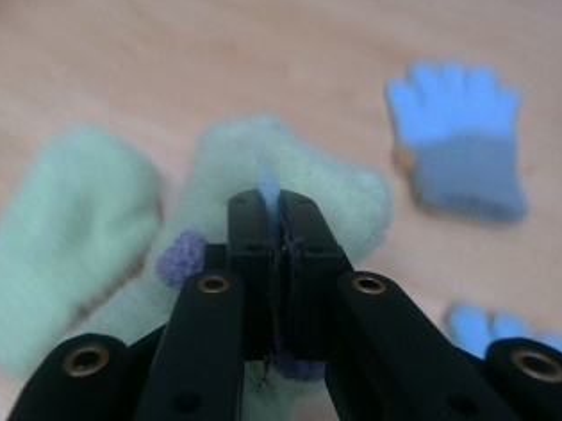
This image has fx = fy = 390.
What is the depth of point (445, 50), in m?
0.30
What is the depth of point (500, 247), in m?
0.21
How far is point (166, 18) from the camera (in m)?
0.30
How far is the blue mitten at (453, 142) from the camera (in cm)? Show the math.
Physical size: about 7.4 cm
Endpoints: (398, 146), (514, 138)
Size in the image = sqrt((514 - 398)^2 + (146 - 138)^2) = 116 px
Depth = focal length * physical size / size in the image = 390 * 7.4 / 116 = 24.9 cm
